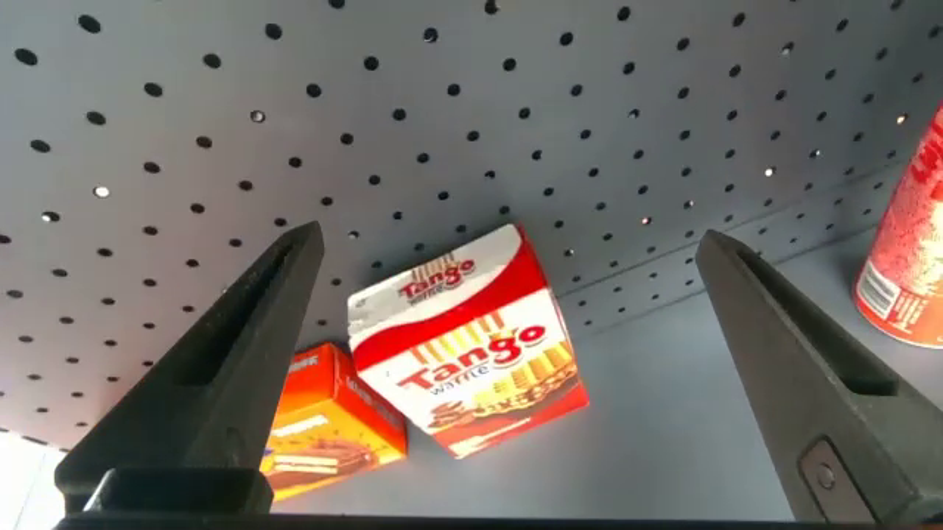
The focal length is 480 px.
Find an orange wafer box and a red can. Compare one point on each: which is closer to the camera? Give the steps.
Orange wafer box: at (460, 339), depth: about 22.8 cm
Red can: at (899, 286), depth: about 25.7 cm
Comparison: 22.8 < 25.7
Answer: orange wafer box
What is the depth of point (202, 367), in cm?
8.5
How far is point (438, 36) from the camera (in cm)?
18.2
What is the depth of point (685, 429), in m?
0.293
